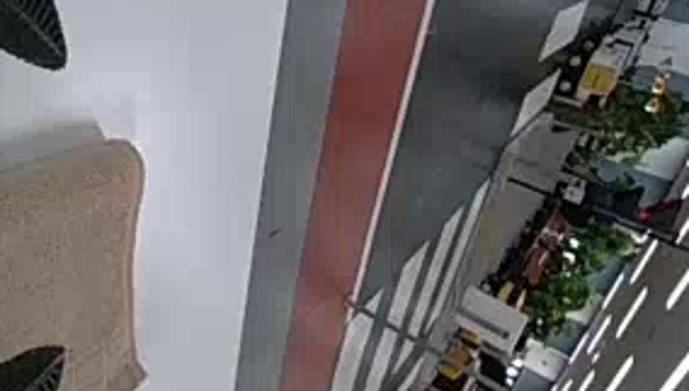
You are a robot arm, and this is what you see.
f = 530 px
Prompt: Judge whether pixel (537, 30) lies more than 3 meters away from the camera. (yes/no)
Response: Yes

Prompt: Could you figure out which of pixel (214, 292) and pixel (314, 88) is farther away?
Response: Pixel (314, 88)

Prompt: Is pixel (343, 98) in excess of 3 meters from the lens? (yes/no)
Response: No

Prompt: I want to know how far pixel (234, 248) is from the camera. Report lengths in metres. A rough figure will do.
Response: 0.5 meters

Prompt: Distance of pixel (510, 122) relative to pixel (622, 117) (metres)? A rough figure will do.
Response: 3.1 meters

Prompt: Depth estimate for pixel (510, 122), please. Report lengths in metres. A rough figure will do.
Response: 6.4 meters

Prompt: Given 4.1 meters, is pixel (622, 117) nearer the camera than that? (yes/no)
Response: No

